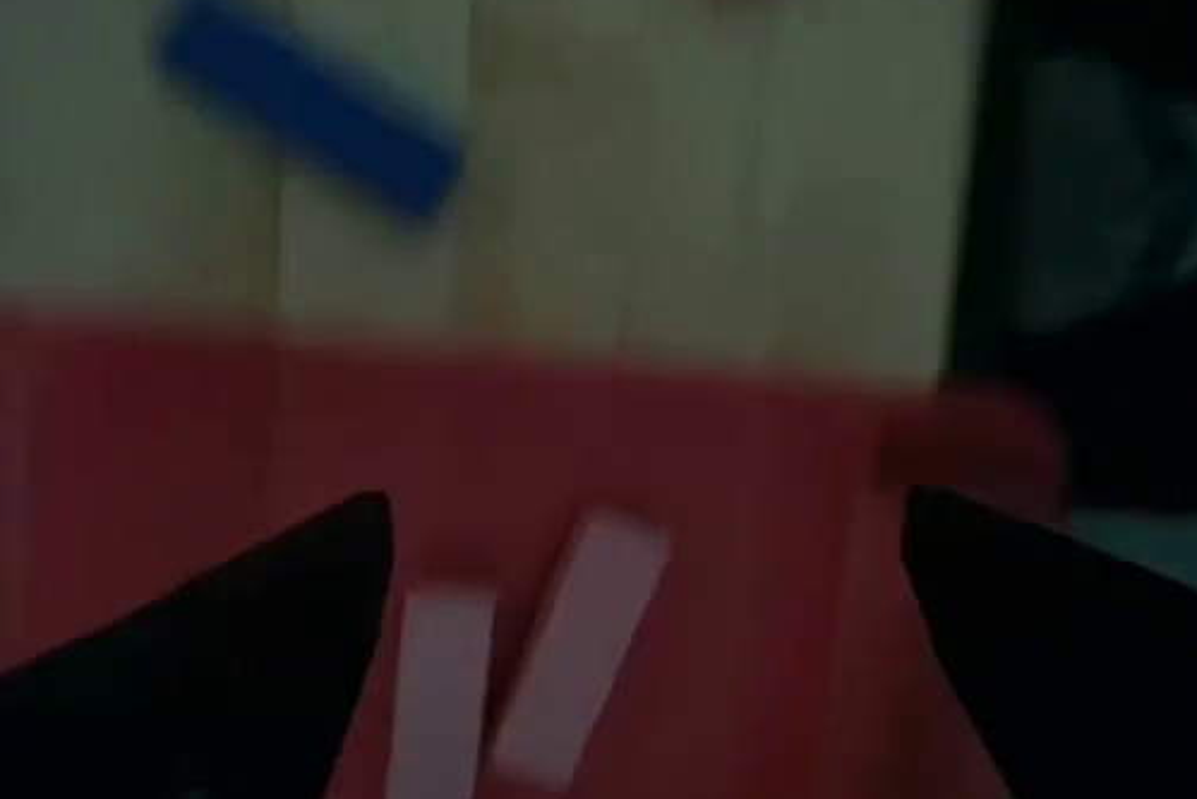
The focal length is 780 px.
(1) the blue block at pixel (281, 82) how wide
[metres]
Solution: 0.028 m.
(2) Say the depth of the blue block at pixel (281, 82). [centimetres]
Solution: 19.8 cm.
